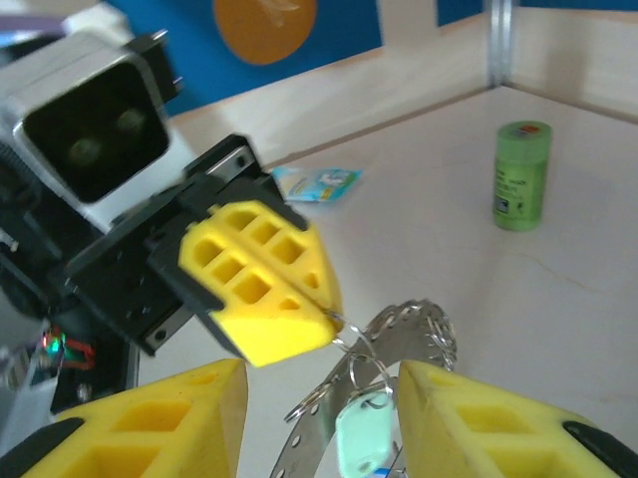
### Which way should you move, and how far in each direction, so you point directly at the mint-green tag?
0.016 m right, 0.053 m down

### how far do I still have to push forward to be even with the mint-green tag
0.028 m

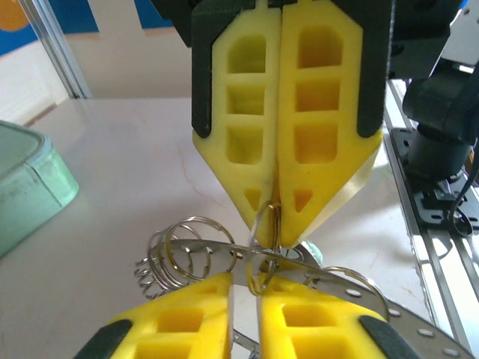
### how far do I still have to push forward to be even with the mint-green case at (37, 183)
0.262 m

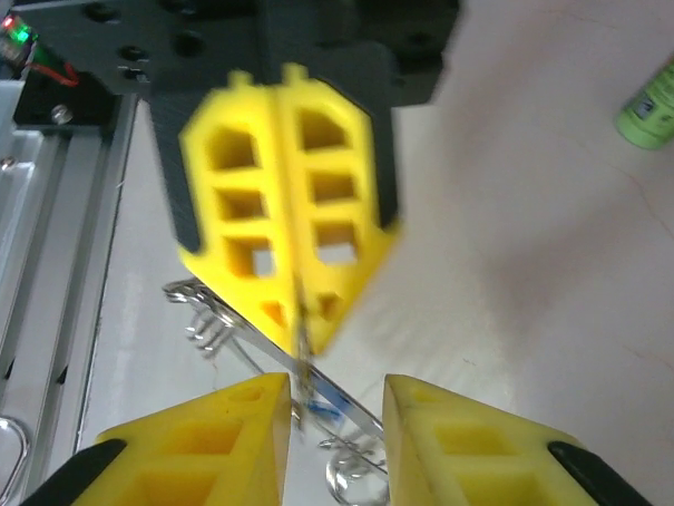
### how far do I still have to push forward to be even with the green cylinder
0.298 m

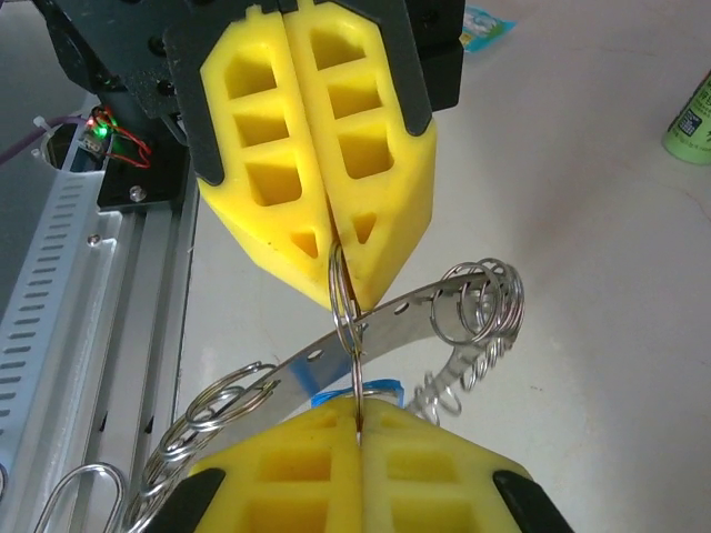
### how far do I still have to push forward to be even with the green cylinder
0.311 m

